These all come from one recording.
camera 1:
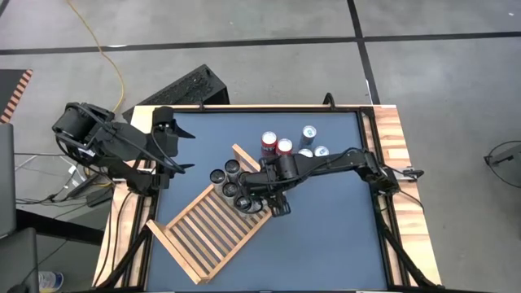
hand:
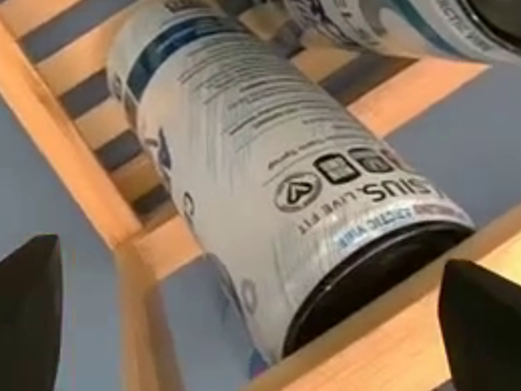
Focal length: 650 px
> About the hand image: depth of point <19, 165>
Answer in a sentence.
Point <19, 165> sits about 26.1 centimetres away.
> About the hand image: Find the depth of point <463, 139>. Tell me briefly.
Around 30.9 centimetres.
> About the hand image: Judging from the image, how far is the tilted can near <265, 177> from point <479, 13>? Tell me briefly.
Roughly 5.6 centimetres.
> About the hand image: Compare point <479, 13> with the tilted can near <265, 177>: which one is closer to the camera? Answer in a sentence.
Point <479, 13> is closer to the camera.
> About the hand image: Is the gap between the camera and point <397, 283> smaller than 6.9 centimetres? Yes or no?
no
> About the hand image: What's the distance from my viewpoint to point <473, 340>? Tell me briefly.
9.7 centimetres, roughly.
